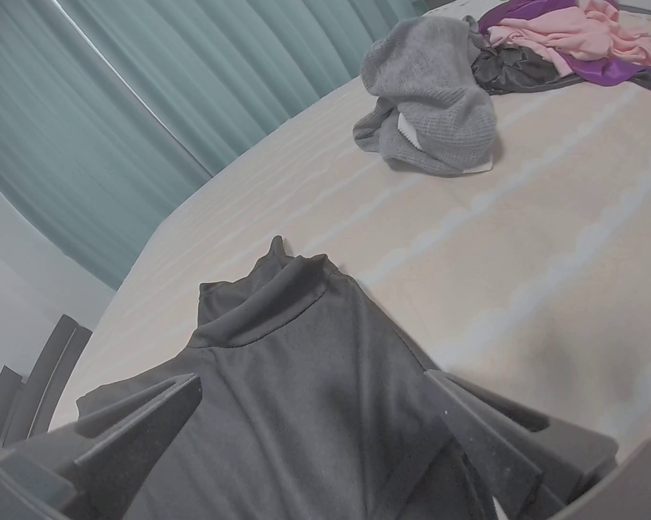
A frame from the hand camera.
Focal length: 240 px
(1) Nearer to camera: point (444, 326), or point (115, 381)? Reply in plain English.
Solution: Of point (444, 326) and point (115, 381), the one in front from the camera's view is point (444, 326).
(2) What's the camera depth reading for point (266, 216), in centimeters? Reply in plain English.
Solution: The picture puts point (266, 216) at a depth of 36.4cm.
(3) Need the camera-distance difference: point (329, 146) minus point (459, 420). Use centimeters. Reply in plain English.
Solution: From the camera, point (329, 146) is more distant than point (459, 420) by 35.5cm.
